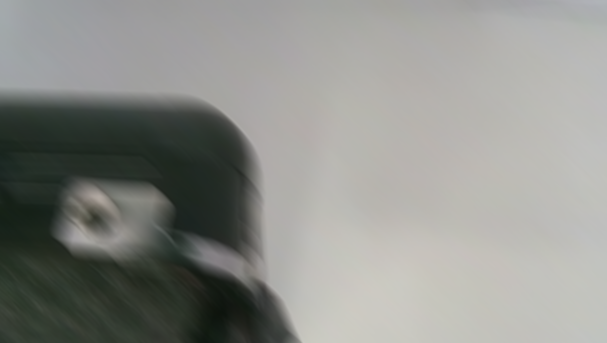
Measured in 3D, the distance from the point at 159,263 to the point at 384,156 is 272 mm.
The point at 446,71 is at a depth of 392 mm.
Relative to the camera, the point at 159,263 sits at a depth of 103 mm.
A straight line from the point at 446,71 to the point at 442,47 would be 19 mm long.
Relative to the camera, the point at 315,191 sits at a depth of 351 mm.
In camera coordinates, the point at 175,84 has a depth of 381 mm.
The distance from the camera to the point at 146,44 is 394 mm.
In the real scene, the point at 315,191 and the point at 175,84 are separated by 116 mm, point to point.
